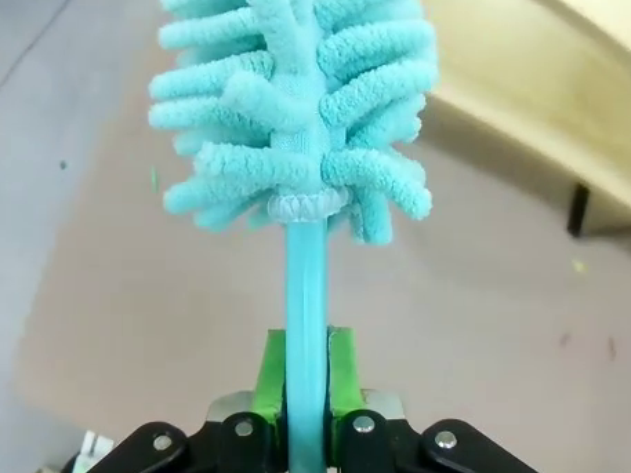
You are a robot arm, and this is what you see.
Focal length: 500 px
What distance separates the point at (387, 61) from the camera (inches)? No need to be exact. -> 4 in
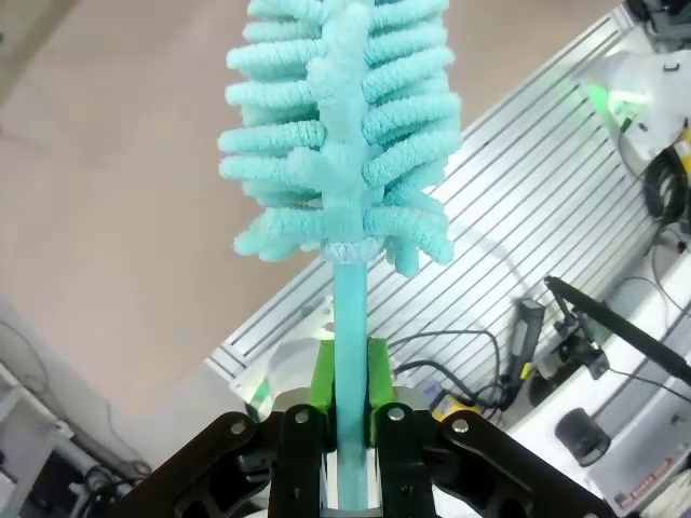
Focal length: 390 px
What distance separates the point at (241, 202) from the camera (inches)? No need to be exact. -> 17 in
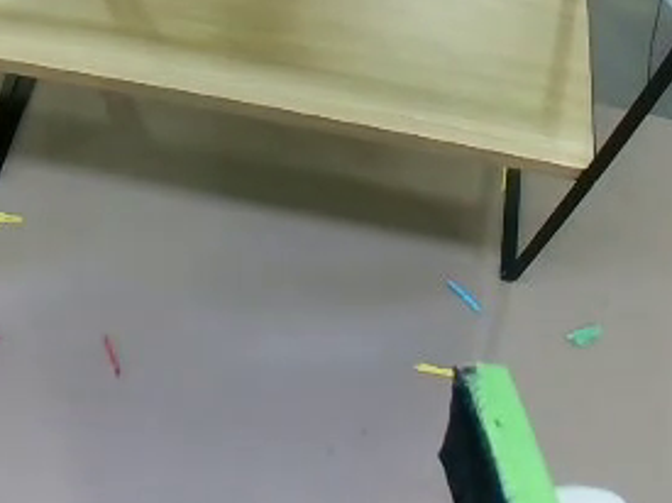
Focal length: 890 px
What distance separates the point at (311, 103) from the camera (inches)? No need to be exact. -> 20 in
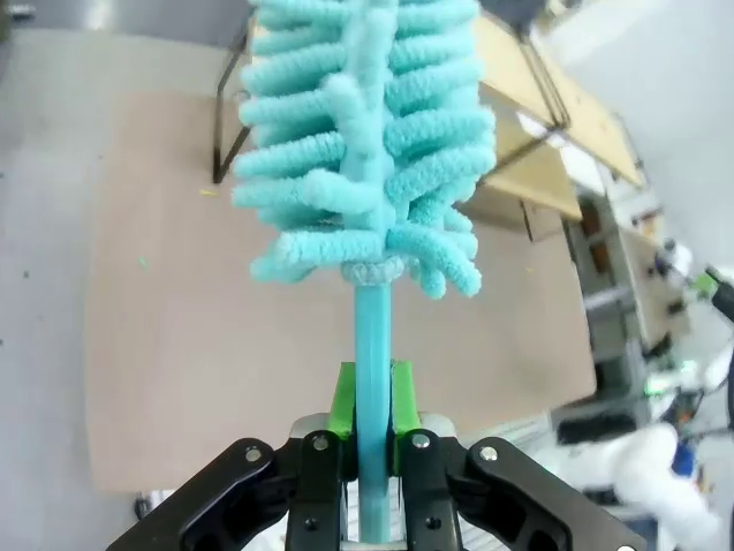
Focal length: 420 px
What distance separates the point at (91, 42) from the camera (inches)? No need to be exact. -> 52 in
